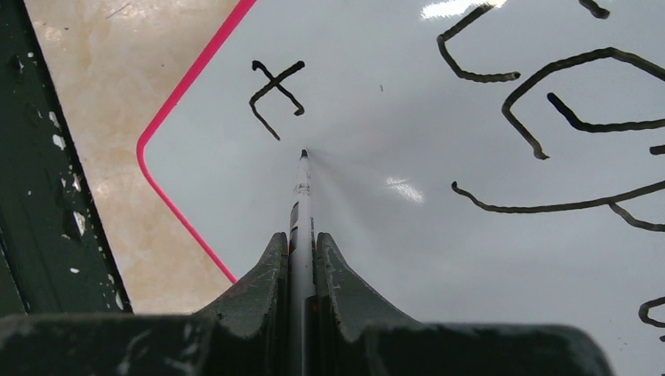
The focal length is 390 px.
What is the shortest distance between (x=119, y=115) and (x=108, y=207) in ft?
0.23

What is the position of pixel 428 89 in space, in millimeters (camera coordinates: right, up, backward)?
(37, 38, -150)

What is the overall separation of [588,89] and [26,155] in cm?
33.2

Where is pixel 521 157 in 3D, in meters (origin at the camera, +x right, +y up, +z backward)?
(0.072, 0.012, -0.149)

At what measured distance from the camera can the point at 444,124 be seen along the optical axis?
15.4cm

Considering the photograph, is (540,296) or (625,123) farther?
(540,296)

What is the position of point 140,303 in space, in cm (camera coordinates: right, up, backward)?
(-14.8, -8.9, -28.7)

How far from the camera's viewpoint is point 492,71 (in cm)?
13.8

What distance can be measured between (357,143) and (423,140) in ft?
0.10

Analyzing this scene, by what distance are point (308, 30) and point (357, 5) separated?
0.078ft

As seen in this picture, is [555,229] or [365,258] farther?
[365,258]

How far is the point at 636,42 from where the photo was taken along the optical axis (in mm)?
118

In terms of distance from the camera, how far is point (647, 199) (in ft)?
0.45

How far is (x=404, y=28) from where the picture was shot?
14.2 centimetres

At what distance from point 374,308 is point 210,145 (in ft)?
0.55

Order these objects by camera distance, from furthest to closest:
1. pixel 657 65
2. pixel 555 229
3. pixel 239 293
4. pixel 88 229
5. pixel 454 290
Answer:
pixel 88 229
pixel 454 290
pixel 555 229
pixel 657 65
pixel 239 293

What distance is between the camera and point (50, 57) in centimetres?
26.5

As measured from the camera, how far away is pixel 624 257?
15.1 centimetres

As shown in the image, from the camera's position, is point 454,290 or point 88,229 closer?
point 454,290

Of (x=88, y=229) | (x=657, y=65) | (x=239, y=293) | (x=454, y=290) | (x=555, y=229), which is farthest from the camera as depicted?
(x=88, y=229)

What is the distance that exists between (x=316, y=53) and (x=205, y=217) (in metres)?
0.14

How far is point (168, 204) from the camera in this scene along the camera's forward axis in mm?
260

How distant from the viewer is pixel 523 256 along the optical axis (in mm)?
169
